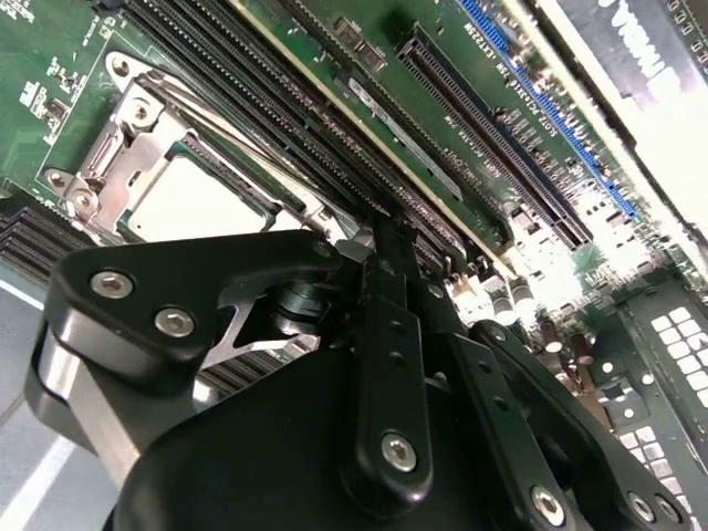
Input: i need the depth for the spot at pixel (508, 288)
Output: It's about 169 mm away.
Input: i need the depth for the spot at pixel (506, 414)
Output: It's about 80 mm away.
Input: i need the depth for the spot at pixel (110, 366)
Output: It's about 69 mm away.
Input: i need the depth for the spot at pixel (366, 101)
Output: It's about 117 mm away.
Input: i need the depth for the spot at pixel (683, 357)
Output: It's about 145 mm away.
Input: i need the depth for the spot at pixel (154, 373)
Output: It's about 68 mm away.
